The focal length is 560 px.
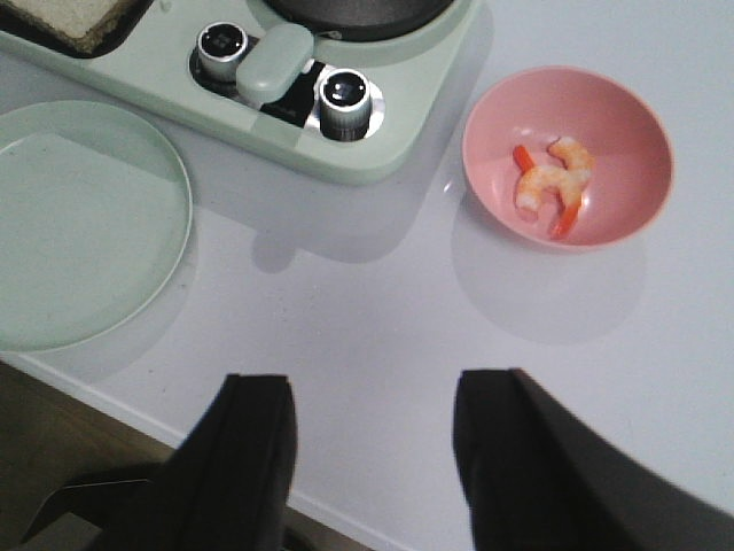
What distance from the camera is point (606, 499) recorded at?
2.89 inches

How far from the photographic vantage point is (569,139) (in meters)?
0.408

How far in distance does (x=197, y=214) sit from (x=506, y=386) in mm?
335

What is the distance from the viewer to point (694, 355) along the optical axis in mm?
379

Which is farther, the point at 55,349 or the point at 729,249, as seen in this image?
the point at 729,249

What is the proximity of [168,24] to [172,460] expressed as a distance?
14.50 inches

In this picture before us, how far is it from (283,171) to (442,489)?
0.242 m

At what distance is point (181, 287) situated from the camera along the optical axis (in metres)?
0.386

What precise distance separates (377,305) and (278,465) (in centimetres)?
29.3

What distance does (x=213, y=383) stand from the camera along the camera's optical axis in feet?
1.200

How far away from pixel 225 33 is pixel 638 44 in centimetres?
32.9

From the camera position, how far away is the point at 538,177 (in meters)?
0.397

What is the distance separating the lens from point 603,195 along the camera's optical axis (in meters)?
0.397

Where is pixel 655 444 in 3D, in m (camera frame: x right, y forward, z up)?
(0.184, 0.360, -0.115)

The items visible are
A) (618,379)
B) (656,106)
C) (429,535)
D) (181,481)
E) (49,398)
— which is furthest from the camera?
(49,398)

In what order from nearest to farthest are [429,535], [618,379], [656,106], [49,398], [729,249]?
[429,535] < [618,379] < [729,249] < [656,106] < [49,398]

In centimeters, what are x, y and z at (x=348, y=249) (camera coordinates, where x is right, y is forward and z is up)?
(-1.1, 39.9, 0.9)

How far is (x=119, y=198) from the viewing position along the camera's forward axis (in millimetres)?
401

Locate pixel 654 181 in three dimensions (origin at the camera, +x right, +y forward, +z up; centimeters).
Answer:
(18.7, 36.7, 5.2)

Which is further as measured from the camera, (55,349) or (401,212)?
(401,212)

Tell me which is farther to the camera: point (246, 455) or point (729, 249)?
point (729, 249)

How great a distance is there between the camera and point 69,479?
1.064 meters

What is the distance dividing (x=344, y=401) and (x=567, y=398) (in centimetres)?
14.4
